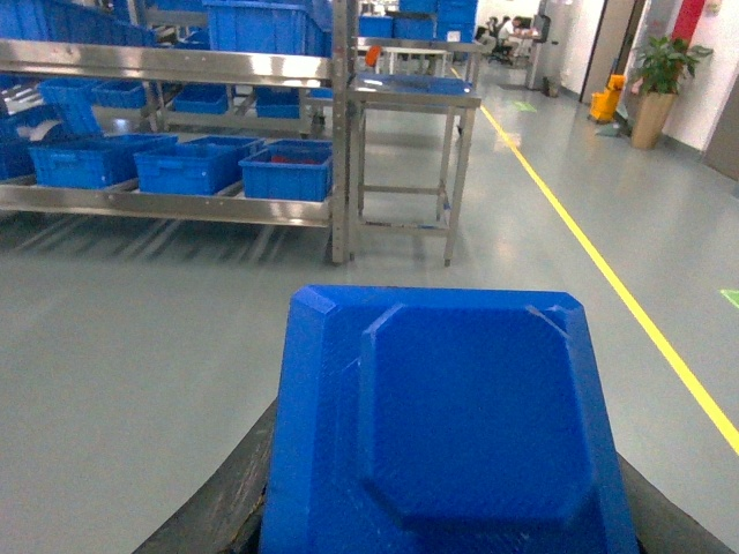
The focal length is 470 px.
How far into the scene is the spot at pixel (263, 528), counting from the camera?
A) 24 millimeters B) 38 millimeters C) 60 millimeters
C
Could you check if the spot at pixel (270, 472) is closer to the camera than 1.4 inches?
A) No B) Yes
A
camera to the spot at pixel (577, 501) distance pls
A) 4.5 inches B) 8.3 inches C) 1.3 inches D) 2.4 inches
D
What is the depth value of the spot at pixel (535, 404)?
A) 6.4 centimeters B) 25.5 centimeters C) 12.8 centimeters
A
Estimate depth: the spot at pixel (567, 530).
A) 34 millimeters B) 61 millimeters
B
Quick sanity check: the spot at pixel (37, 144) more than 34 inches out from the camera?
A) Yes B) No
A
